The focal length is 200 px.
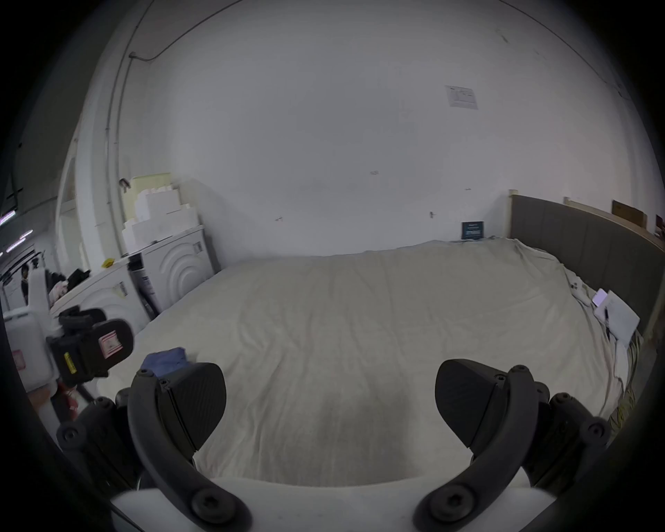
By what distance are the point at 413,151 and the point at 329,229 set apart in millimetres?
713

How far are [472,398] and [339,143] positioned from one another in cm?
124.1

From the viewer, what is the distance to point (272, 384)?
1.268 ft

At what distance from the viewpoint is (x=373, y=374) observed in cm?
38.5

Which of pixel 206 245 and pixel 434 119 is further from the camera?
pixel 206 245

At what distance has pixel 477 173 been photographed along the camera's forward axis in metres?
0.945

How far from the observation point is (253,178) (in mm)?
1163

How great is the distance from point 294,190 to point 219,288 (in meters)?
0.731

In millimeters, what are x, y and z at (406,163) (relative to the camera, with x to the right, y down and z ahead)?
(435, -606, 1014)

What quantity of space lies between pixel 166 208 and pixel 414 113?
164.9 centimetres

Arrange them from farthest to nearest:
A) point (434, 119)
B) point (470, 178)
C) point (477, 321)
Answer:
point (470, 178)
point (434, 119)
point (477, 321)

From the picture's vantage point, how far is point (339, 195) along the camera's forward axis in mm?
1139

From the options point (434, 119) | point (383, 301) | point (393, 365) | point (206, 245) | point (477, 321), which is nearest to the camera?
point (393, 365)

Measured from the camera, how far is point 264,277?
985 mm

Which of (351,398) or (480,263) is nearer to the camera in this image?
(351,398)

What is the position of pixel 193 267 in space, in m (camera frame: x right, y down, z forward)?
(-0.941, 0.007, 1.120)

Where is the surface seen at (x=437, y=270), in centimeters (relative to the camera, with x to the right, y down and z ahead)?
(44.7, 1.8, 76.6)

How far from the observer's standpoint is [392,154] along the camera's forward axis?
1005 mm

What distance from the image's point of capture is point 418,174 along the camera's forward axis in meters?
1.025

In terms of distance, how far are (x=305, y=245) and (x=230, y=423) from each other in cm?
110.3

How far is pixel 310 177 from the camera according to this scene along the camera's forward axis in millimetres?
1120

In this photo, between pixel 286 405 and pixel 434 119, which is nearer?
pixel 286 405

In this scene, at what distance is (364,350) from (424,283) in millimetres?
388
